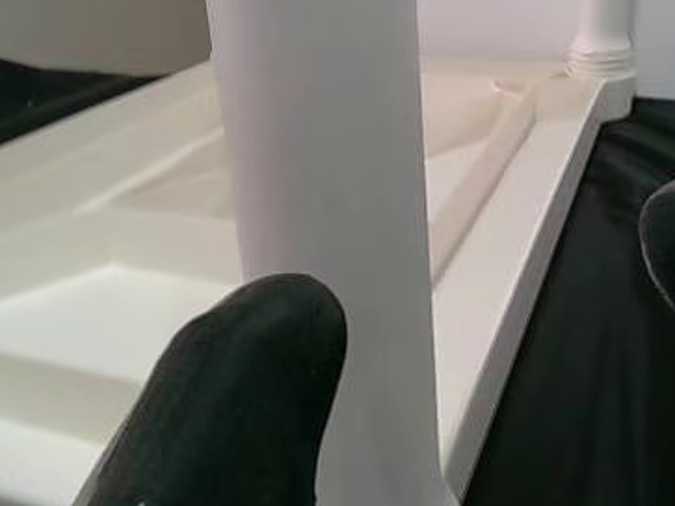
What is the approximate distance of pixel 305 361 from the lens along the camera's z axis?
0.271 feet

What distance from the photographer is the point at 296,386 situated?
8.0 centimetres

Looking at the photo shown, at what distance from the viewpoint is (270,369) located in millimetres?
78

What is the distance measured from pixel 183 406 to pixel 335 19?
70mm

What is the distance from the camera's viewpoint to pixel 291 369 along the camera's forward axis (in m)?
0.080

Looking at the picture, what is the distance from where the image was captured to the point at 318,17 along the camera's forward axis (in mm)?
117

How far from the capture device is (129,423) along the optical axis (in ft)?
0.241

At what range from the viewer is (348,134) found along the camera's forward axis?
0.124 m

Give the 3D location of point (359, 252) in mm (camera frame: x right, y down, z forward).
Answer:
(4, 0, 128)

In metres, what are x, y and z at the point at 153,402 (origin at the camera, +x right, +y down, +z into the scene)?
(-0.017, 0.014, 0.073)

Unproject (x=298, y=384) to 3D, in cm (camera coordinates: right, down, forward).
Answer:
(-0.4, 1.3, 8.0)

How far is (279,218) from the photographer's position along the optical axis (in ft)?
0.417

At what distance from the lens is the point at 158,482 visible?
6.4 cm

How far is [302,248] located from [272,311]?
0.042 meters
